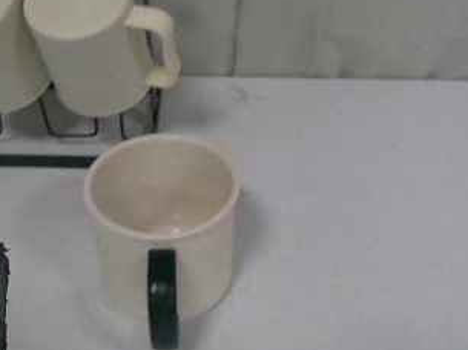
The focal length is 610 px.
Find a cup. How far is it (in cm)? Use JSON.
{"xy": [160, 194], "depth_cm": 43.8}
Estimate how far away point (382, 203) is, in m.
0.478
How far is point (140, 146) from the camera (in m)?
0.402
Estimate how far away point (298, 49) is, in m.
0.600
